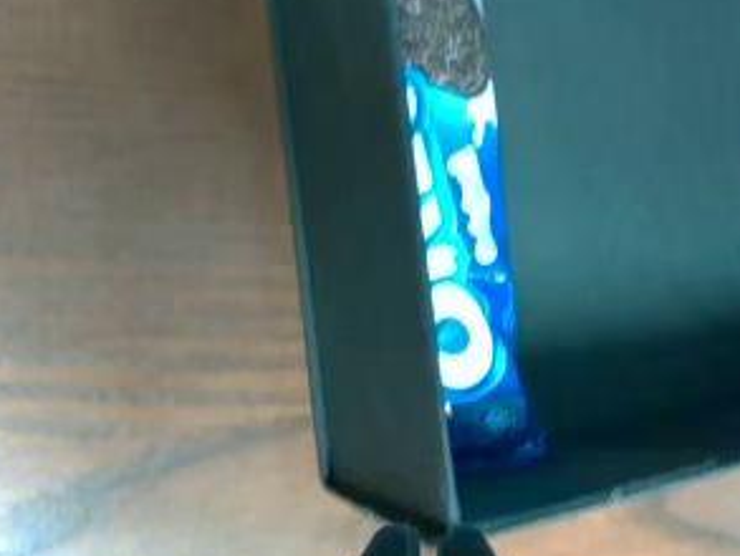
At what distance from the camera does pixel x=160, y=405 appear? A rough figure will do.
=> approximately 23 centimeters
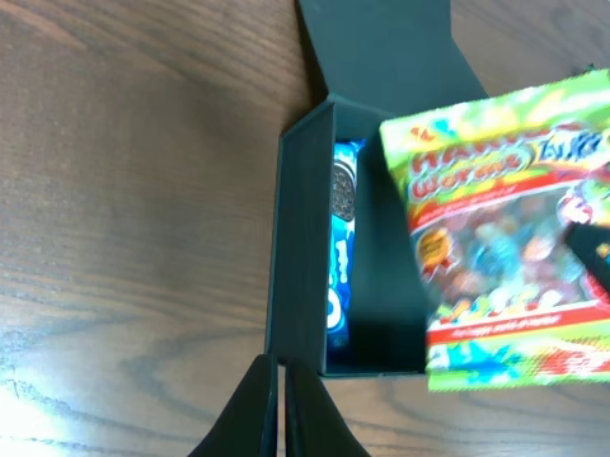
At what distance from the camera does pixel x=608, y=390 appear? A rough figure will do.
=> approximately 52 centimeters
